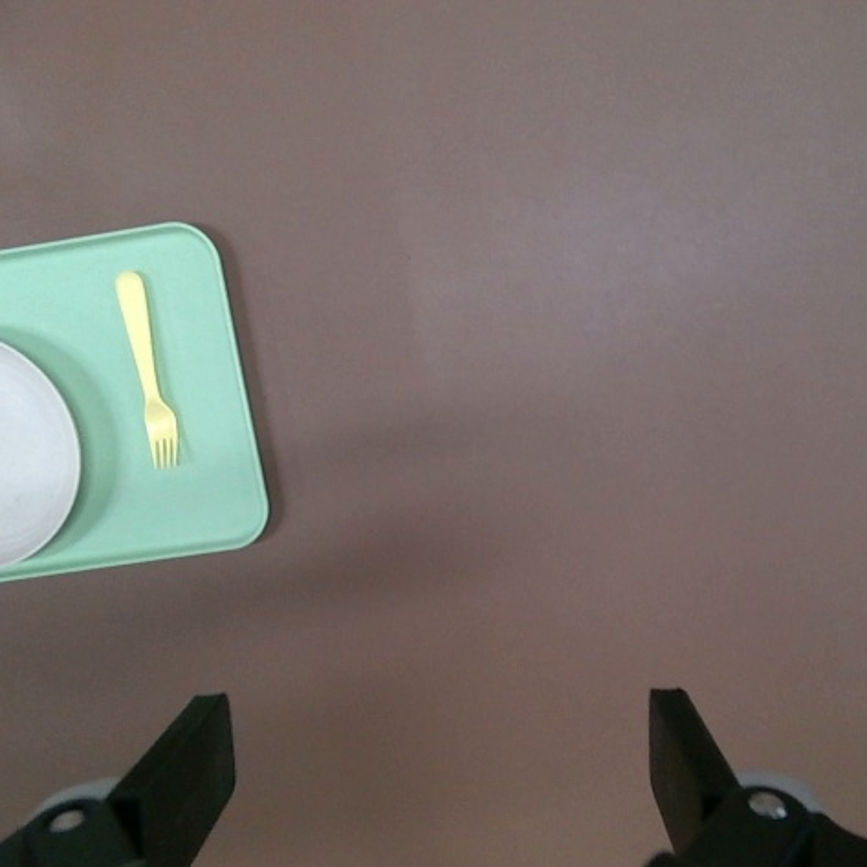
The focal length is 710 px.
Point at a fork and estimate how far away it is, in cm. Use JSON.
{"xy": [131, 292], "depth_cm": 56.3}
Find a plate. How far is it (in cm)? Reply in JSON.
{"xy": [4, 457], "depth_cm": 58.6}
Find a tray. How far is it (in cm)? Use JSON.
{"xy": [41, 297], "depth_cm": 56.8}
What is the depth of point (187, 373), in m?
0.574
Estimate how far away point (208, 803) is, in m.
0.136
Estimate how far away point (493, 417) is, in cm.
57.3
